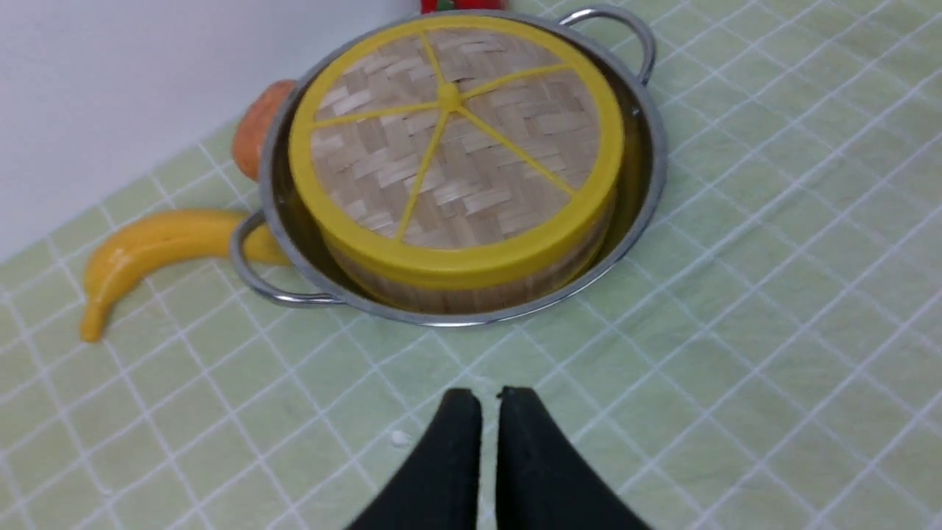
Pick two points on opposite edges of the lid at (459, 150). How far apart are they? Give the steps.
Physical size ≈ 21.0 cm
Edge pixels: (291, 130), (618, 169)
Size in the image = √((618 − 291)² + (169 − 130)²) = 329 px
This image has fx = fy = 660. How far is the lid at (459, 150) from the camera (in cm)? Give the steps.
Depth = focal length × physical size ÷ size in the image = 660 × 21.0 ÷ 329 = 42.1 cm
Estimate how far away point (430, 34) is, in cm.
45.2
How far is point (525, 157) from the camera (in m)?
0.40
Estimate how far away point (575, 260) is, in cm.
40.6
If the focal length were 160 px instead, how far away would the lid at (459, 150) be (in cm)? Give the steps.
Depth = focal length × physical size ÷ size in the image = 160 × 21.0 ÷ 329 = 10.2 cm
